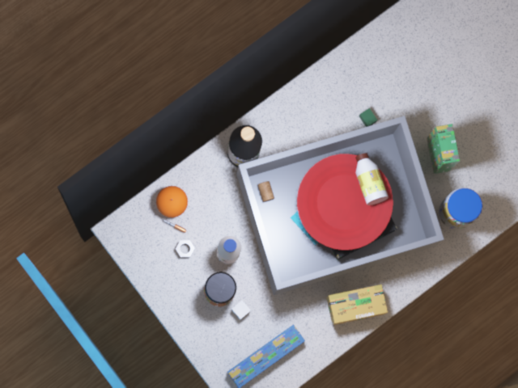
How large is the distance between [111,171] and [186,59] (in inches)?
40.65

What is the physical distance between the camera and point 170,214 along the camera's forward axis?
465.4 cm

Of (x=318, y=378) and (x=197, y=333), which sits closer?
(x=197, y=333)

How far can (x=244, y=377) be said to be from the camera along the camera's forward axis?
4.632 metres

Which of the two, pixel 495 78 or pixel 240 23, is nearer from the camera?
pixel 495 78

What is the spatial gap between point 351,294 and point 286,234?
0.722 feet

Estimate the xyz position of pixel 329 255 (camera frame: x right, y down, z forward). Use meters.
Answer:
(0.168, 0.147, 4.707)

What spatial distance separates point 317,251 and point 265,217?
0.148 meters

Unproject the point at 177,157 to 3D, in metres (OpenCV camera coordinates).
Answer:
(-0.217, -0.098, 5.299)

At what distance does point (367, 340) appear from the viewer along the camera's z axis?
220.23 inches

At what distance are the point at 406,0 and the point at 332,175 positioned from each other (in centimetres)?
49.0

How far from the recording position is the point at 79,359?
555.4 cm

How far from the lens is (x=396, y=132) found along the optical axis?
4694mm

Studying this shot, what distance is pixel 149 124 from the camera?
4520 millimetres

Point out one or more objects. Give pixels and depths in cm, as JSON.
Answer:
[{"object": "box", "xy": [443, 149], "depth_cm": 457.3}, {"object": "bottle", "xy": [370, 180], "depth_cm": 456.9}]

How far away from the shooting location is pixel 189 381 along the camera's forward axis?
555.9 cm

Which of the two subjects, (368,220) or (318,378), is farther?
(318,378)

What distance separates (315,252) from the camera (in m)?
4.707
